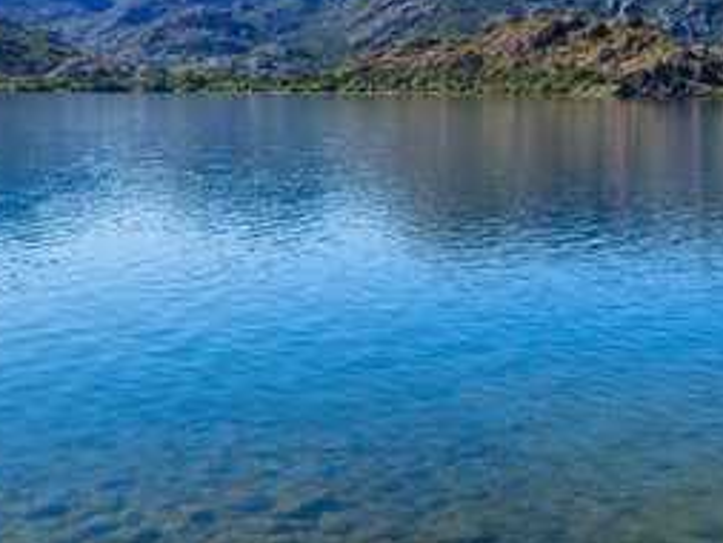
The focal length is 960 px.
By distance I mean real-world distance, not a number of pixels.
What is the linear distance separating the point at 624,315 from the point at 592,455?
17379mm

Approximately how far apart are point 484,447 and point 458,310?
57.3ft

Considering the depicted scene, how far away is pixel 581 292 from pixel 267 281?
17.0 m

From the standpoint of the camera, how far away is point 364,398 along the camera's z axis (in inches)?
1363

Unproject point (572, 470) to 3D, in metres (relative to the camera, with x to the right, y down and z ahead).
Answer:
(6.20, 5.77, 27.87)

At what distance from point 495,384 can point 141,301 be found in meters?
21.2

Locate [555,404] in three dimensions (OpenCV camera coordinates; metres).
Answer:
(6.87, 4.66, 33.50)

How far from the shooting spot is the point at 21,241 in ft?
217

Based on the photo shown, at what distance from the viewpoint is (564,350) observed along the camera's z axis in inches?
1569

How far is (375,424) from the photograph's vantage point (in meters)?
32.1

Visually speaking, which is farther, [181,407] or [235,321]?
[235,321]

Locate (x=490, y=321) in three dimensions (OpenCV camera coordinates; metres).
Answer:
(6.09, 2.33, 44.71)

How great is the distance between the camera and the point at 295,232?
68305mm

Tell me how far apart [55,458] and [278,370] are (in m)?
10.1

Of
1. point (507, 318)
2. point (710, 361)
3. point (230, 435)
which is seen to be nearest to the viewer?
point (230, 435)

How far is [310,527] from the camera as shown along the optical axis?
25.1 meters

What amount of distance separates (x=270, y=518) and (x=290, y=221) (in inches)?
1935

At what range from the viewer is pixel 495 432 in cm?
3098

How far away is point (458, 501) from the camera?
26147 mm

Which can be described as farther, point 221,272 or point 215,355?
point 221,272

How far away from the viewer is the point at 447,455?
29.2 m

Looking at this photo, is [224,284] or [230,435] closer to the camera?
[230,435]

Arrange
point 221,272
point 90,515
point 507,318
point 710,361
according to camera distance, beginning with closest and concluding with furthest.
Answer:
point 90,515 → point 710,361 → point 507,318 → point 221,272
